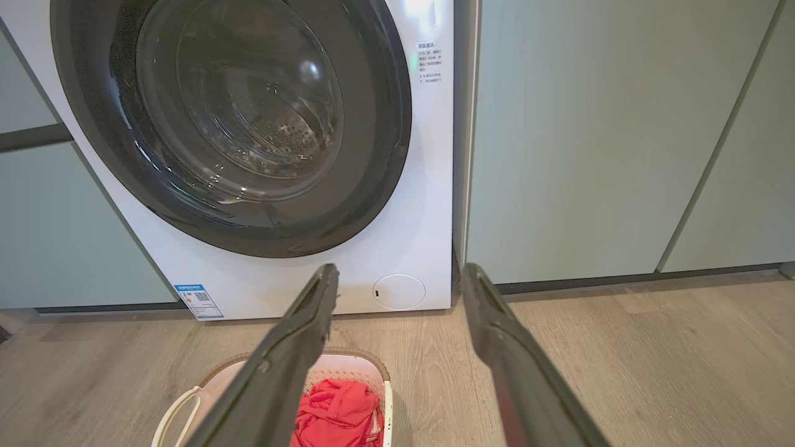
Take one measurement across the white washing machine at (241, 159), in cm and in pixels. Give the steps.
Actual size ≈ 59.5 cm
Opposite edges: (87, 159), (451, 159)
Size in pixels = 451 - 87 = 364 px
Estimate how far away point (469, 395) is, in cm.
54.7
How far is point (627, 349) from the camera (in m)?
0.58
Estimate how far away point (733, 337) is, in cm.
57.1
